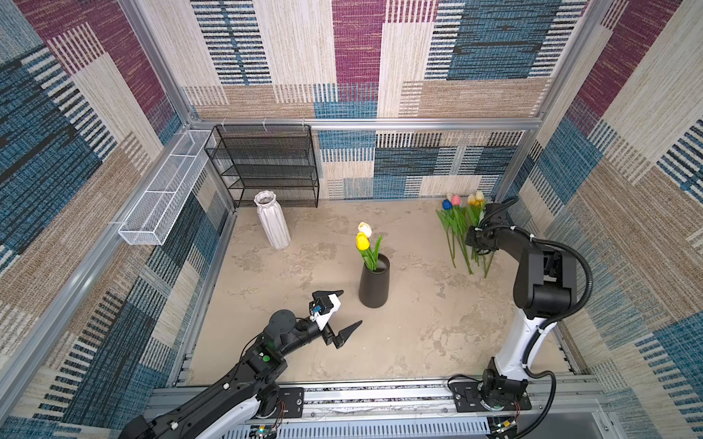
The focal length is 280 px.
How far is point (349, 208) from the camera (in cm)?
123.2
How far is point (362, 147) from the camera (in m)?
1.087
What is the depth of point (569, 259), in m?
0.551
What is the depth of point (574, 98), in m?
0.847
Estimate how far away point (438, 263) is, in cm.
103.8
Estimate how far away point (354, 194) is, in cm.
126.2
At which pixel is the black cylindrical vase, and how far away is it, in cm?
(373, 288), 91.3 cm
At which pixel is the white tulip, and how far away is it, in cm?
(373, 257), 78.2 cm
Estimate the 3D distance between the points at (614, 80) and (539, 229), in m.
0.494
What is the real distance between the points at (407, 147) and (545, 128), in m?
0.480
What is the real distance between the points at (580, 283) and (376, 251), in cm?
62.8
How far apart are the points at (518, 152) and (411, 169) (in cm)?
41.4
